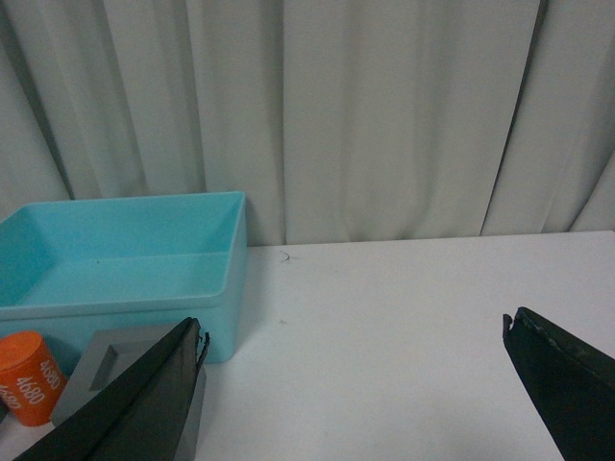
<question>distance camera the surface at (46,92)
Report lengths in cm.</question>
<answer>49.3 cm</answer>
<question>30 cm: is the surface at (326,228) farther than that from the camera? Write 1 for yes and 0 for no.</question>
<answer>1</answer>
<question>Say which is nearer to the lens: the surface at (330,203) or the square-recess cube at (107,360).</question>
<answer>the square-recess cube at (107,360)</answer>
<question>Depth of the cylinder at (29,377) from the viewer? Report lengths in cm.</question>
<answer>33.2 cm</answer>
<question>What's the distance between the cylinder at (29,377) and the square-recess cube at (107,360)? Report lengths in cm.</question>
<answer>7.3 cm</answer>
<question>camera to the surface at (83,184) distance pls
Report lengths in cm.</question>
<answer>56.0 cm</answer>
